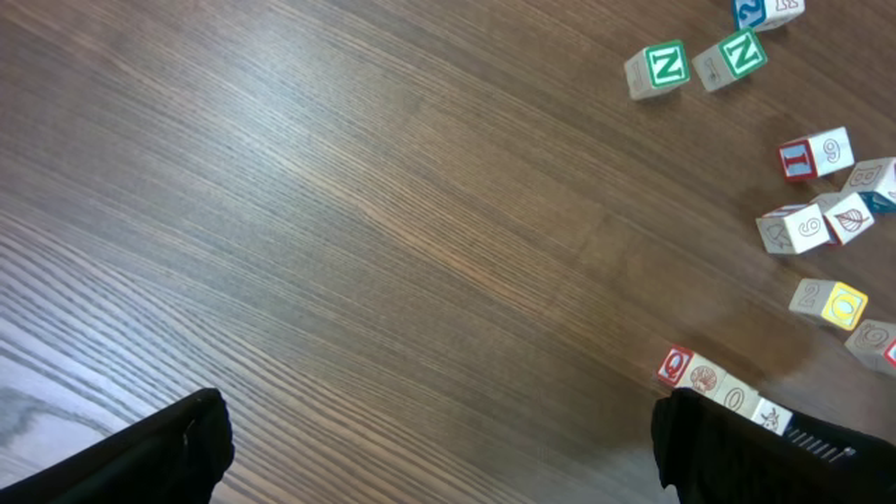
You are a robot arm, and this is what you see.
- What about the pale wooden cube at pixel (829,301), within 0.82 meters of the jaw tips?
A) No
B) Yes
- B)
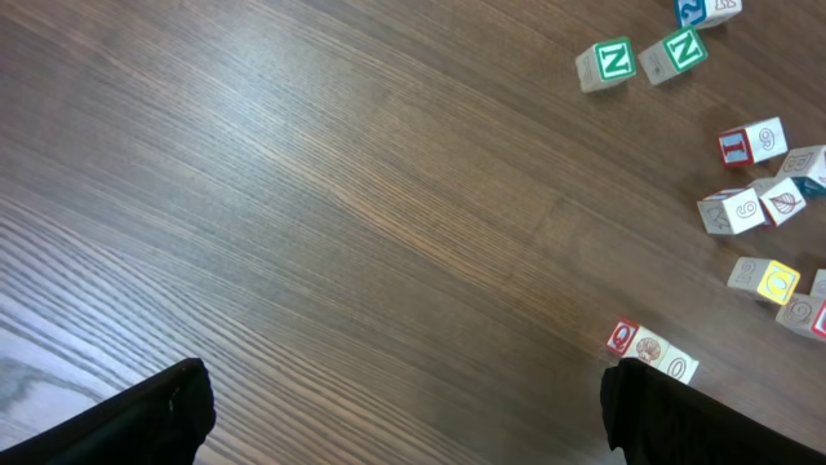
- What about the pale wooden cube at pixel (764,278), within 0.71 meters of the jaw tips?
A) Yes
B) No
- A)
